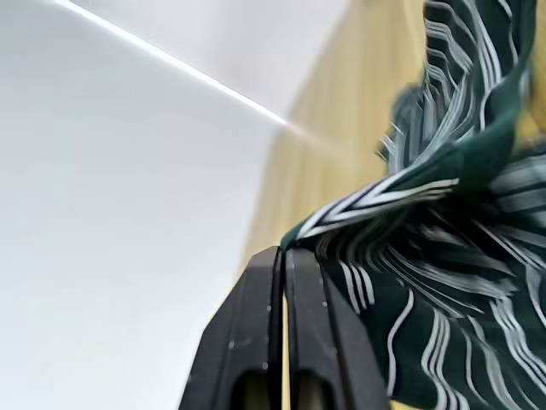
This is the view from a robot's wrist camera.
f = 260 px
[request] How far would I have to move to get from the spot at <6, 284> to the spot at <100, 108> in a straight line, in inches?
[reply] around 20.6 in
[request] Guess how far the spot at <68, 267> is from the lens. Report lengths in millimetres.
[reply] around 530 mm
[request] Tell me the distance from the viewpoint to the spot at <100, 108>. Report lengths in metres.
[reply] around 0.744 m
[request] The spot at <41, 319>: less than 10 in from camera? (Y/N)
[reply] N
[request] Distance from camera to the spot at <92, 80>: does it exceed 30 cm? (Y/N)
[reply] Y
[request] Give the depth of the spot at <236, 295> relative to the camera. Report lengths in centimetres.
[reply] around 6.8 cm
